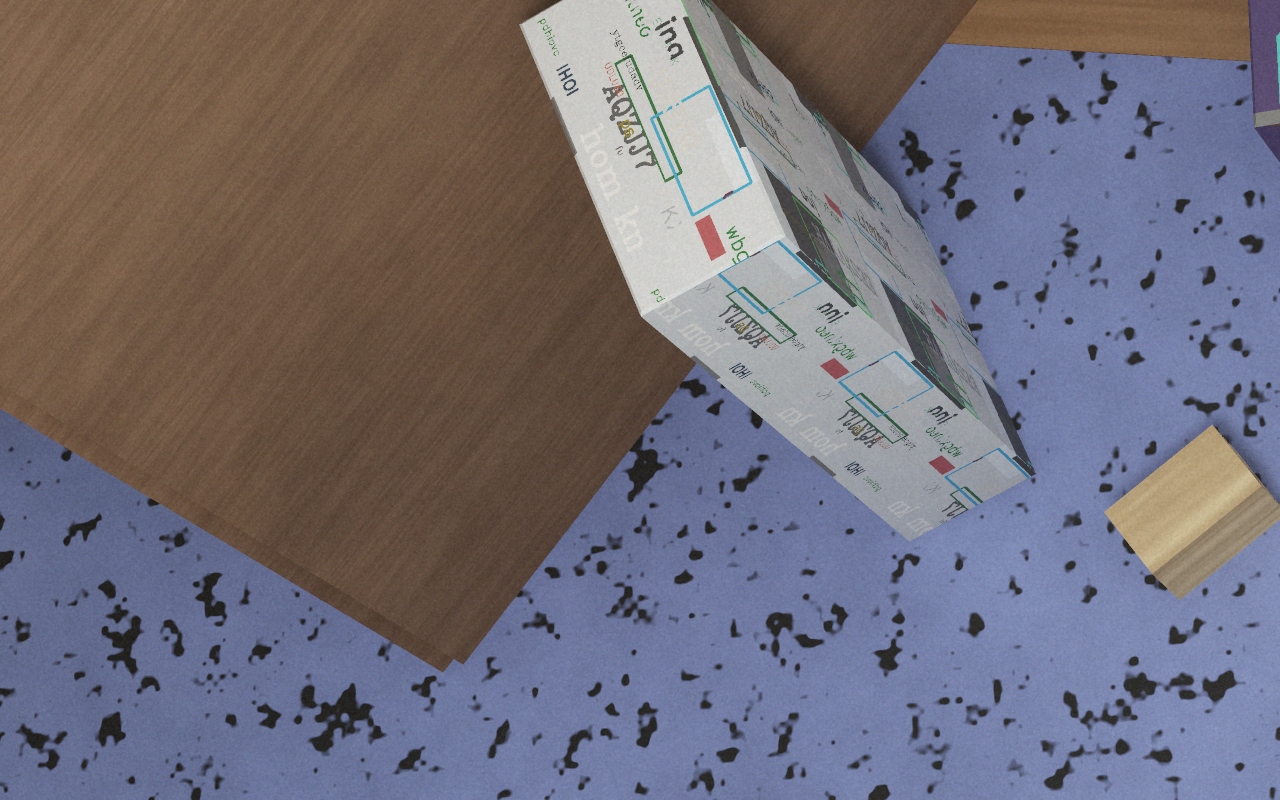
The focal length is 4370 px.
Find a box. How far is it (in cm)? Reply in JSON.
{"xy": [777, 254], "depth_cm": 100.8}
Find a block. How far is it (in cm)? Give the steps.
Position in the image: (1194, 513)
Endpoints: (1140, 557), (1249, 469)
Apparent span = √((1249 − 1140)² + (557 − 469)²) = 140 px
Physical span ≈ 3.6 cm
Depth = focal length × physical span / apparent span = 4370 × 3.6 / 140 = 112.4 cm
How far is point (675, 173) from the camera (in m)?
1.018
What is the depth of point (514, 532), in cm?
119.3
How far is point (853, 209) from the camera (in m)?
1.107
